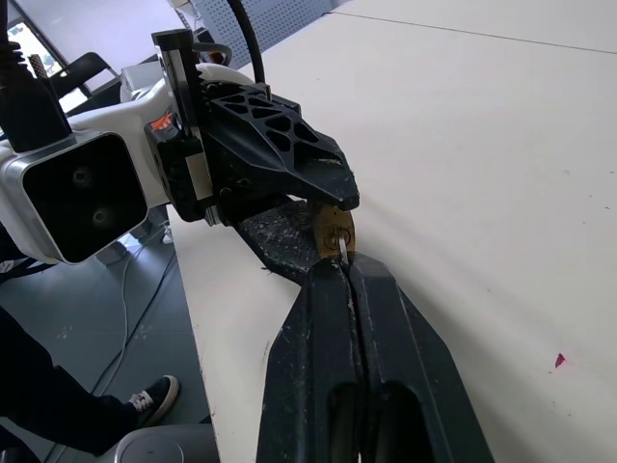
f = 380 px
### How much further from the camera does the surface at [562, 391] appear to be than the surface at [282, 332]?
81 mm

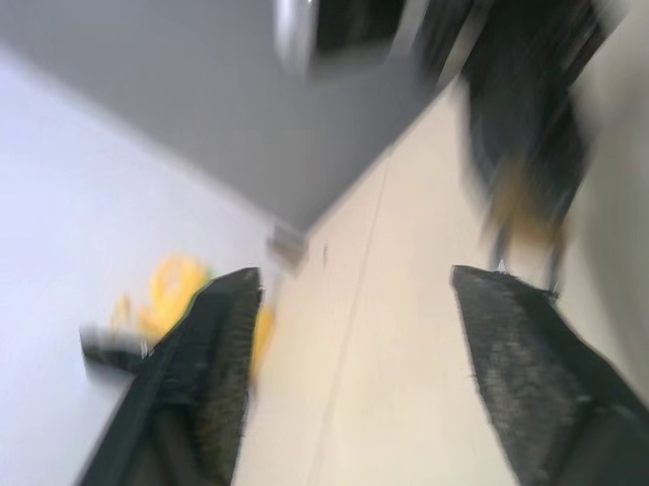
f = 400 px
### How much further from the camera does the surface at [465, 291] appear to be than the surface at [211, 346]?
29 mm

